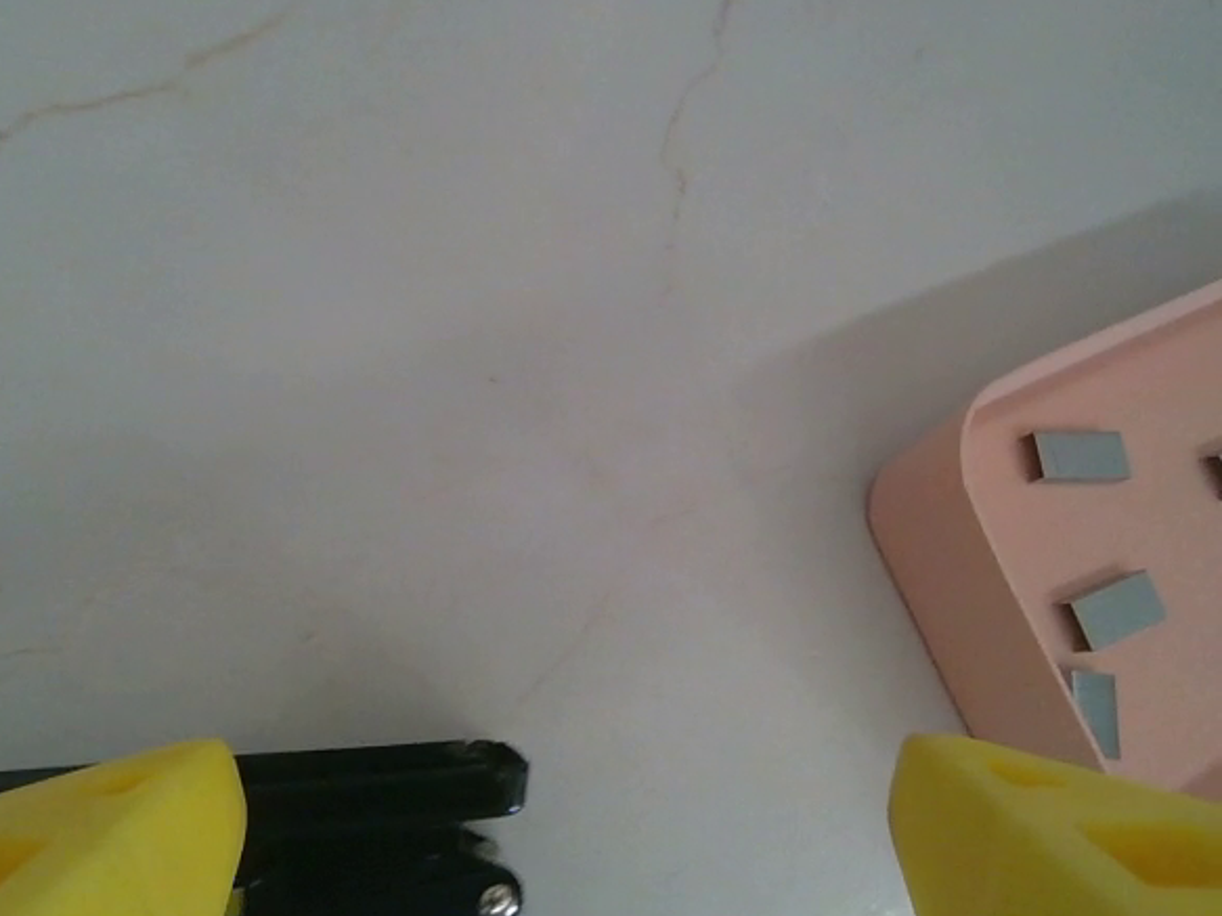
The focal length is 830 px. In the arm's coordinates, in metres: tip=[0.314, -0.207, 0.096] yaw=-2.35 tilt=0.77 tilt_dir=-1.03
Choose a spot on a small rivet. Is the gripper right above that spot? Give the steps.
Small rivet: pixel (497, 904)
Where the gripper would land: (498, 761)
Gap right in the picture ≈ 0.001 m
Gap up in the picture ≈ -0.023 m
Picture right, in the arm's axes = (cos(yaw), sin(yaw)) = (cos(-2.35), sin(-2.35)) = (-0.703, -0.711)
Picture up, in the arm's axes = (-sin(yaw), cos(yaw)) = (0.711, -0.703)
Move = gap right × picture right + gap up × picture up = 0.001 × (-0.703, -0.711) + (-0.023) × (0.711, -0.703) = (-0.017, 0.015) m
Goal = tip + move = (0.314, -0.207) + (-0.017, 0.015) = (0.297, -0.192) m
Length of the move = √((-0.017)² + 0.015²) = 0.023 m
Lined up (within 0.02 m)? 0.023 ≥ 0.02, so no
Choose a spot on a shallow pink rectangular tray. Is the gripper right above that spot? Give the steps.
Shallow pink rectangular tray: pixel (929, 539)
Where the gripper would land: (498, 761)
Gap right in the picture ≈ 0.094 m
Gap up in the picture ≈ 0.043 m
Picture right, in the arm's axes = (cos(yaw), sin(yaw)) = (cos(-2.35), sin(-2.35)) = (-0.703, -0.711)
Picture up, in the arm's axes = (-sin(yaw), cos(yaw)) = (0.711, -0.703)
Move = gap right × picture right + gap up × picture up = 0.094 × (-0.703, -0.711) + 0.043 × (0.711, -0.703) = (-0.036, -0.097) m
Goal = tip + move = (0.314, -0.207) + (-0.036, -0.097) = (0.278, -0.304) m
Length of the move = √((-0.036)² + (-0.097)²) = 0.103 m
Lined up (within 0.02 m)? 0.103 ≥ 0.02, so no
